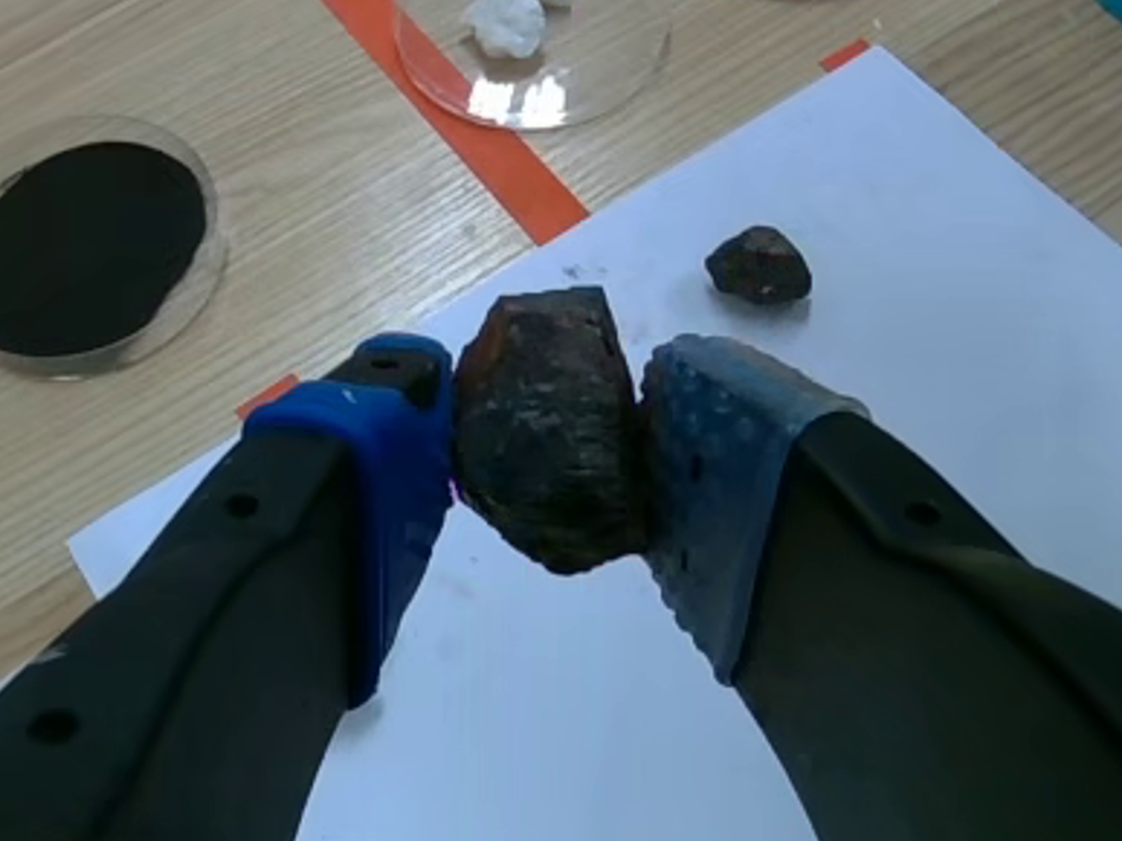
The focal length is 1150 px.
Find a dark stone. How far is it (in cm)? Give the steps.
Pixel: (761, 268)
Opposite edges: (705, 265), (807, 265)
Size in pixels = 807 - 705 = 102 px
Physical size ≈ 2.8 cm
Distance = focal length · physical size / size in pixels = 1150 · 2.8 / 102 = 31.6 cm
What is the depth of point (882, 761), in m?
0.101
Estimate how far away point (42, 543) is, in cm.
30.9
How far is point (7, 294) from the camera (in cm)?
34.5
